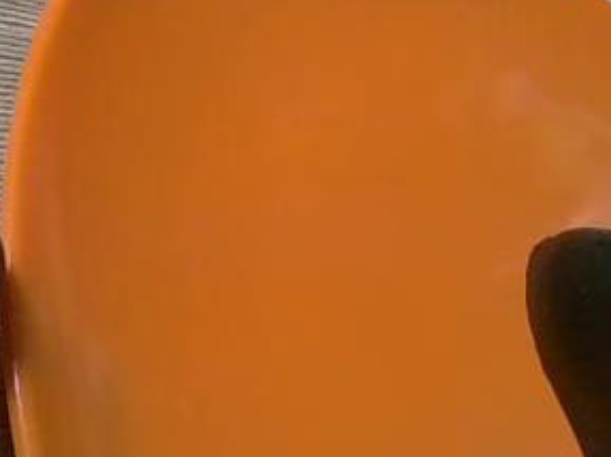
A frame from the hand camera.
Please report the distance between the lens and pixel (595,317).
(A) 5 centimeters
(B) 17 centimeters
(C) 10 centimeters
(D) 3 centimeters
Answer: C
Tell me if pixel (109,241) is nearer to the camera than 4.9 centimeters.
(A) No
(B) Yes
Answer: A
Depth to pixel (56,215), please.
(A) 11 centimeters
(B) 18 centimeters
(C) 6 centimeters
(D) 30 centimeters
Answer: A
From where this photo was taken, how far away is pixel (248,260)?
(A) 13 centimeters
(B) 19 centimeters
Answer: A
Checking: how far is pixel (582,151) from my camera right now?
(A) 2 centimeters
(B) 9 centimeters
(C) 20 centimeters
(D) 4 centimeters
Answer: C
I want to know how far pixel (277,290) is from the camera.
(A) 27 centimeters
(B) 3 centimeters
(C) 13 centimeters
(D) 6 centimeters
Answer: C
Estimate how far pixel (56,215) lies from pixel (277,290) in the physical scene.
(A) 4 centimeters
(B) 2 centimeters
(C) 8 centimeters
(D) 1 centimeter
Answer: A
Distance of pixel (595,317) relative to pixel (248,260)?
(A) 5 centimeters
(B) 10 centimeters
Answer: A
